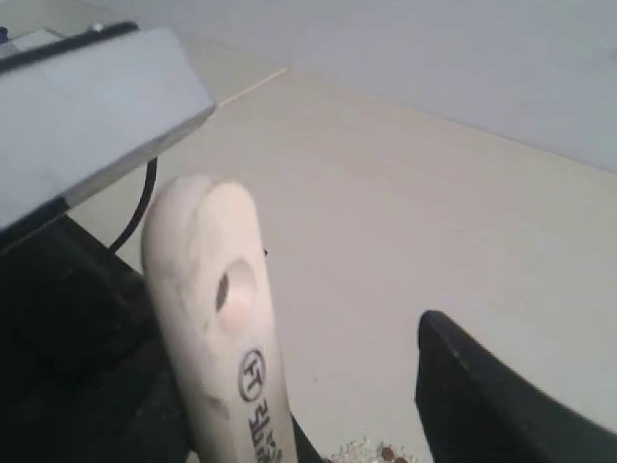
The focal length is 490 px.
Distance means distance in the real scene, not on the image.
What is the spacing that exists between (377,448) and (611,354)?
0.609 feet

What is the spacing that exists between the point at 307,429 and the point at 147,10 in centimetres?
105.5

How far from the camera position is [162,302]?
3.61 inches

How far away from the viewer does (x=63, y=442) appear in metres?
0.067

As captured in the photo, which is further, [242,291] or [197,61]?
[197,61]

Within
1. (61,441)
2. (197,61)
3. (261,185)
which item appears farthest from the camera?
(197,61)

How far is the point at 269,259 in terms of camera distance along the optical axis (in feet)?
1.661

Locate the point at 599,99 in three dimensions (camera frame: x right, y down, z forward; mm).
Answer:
(280, -127, 473)

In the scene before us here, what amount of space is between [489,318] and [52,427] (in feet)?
1.272

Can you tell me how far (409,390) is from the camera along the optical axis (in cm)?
37.8

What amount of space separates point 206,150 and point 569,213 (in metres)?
0.456

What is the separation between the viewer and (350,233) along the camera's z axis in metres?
0.511

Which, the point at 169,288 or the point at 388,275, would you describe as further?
the point at 388,275

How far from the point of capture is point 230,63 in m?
0.893

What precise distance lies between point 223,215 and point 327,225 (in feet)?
1.420

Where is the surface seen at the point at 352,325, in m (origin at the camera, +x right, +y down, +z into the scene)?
(0.038, 0.081, 0.428)

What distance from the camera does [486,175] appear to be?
540 mm

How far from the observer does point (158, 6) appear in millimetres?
1063

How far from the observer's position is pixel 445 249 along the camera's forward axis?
1.548 ft

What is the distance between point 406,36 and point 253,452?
22.87 inches

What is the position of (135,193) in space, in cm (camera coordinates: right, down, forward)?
(-22.4, -4.9, 63.8)

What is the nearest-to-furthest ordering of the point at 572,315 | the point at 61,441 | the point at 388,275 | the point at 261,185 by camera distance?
the point at 61,441, the point at 572,315, the point at 388,275, the point at 261,185

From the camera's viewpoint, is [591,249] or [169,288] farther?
[591,249]
